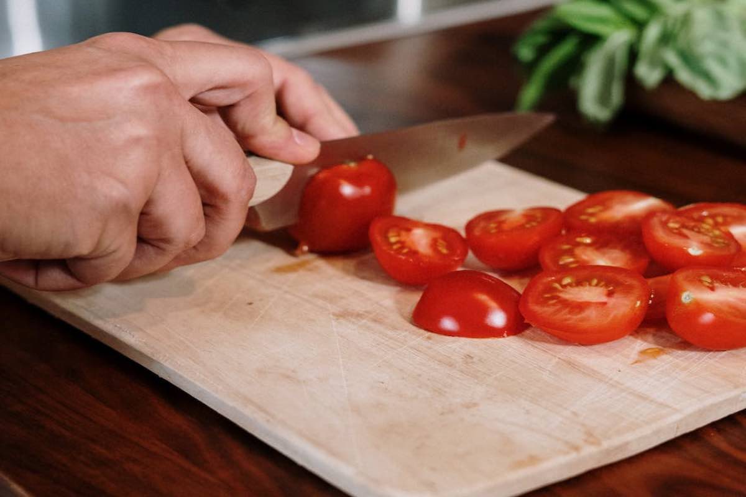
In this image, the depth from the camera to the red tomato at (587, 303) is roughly 21.6 in.
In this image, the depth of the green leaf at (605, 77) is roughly 30.7 in.
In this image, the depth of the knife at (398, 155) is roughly 25.8 in.
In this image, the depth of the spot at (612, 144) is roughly 31.0 in.
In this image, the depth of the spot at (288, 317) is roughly 22.6 in.
